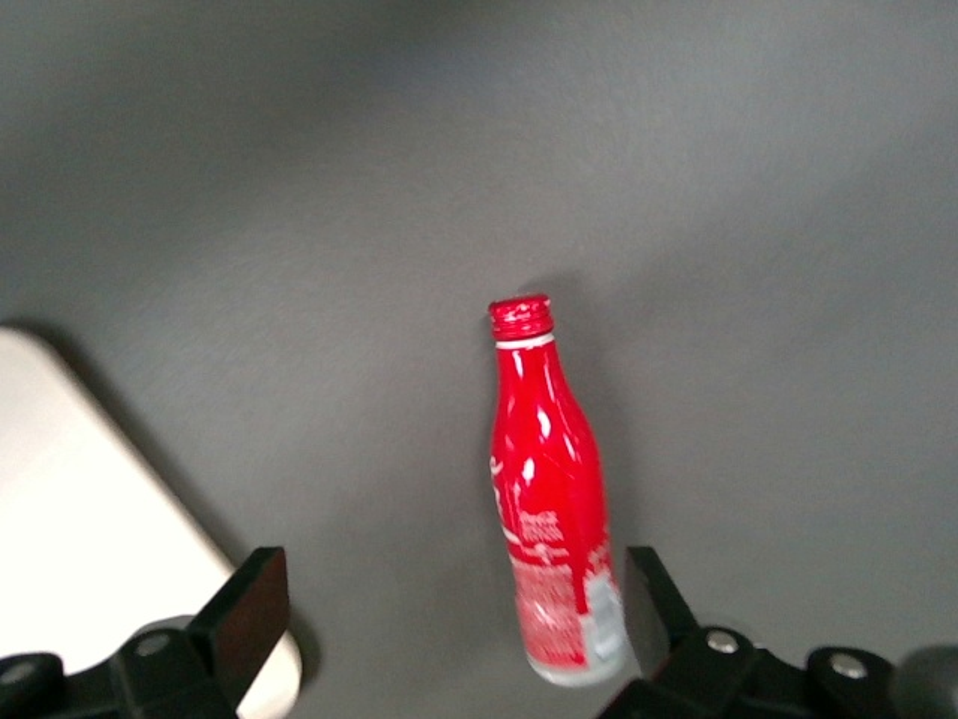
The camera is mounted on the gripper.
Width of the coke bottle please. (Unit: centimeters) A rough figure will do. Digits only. 5
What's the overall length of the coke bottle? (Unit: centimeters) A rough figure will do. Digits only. 18
